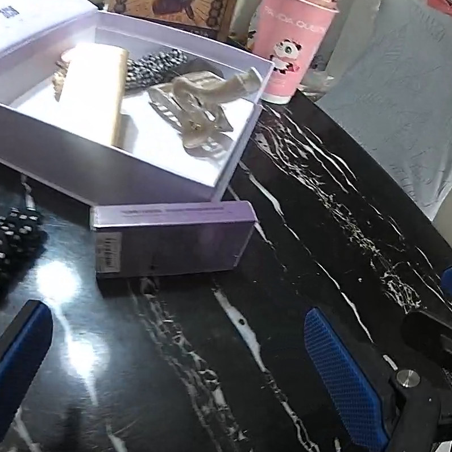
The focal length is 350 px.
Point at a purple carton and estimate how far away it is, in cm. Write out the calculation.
Location: (174, 242)
Edge pixels: (94, 243), (250, 236)
Size in the image = √((250 − 94)² + (243 − 236)²) = 156 px
Real size ≈ 9.0 cm
Distance from the camera = focal length × real size / size in the image = 350 × 9.0 / 156 = 20.2 cm
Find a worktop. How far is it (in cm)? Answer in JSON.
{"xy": [177, 393], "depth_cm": 17.1}
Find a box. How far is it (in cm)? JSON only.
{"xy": [98, 177], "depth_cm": 22.3}
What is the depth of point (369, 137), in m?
0.772
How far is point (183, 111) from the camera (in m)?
0.301
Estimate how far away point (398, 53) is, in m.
0.692
